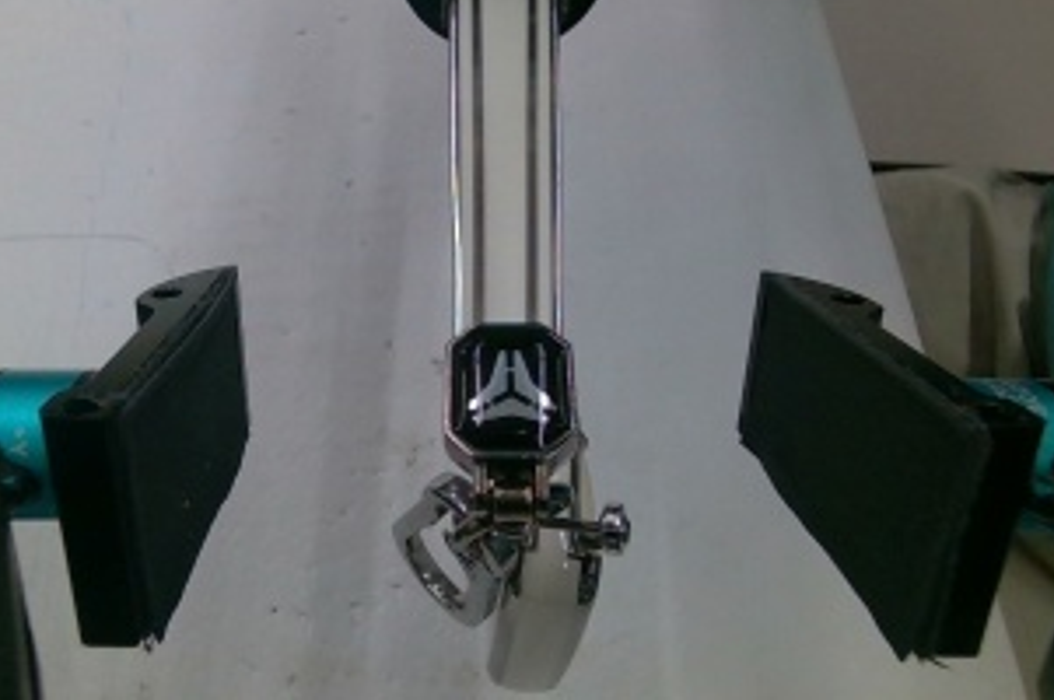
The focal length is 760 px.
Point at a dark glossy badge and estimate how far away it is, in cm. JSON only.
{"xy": [509, 418], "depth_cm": 9.6}
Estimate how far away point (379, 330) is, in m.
0.274
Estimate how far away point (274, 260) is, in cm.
28.9
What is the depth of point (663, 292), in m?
0.272
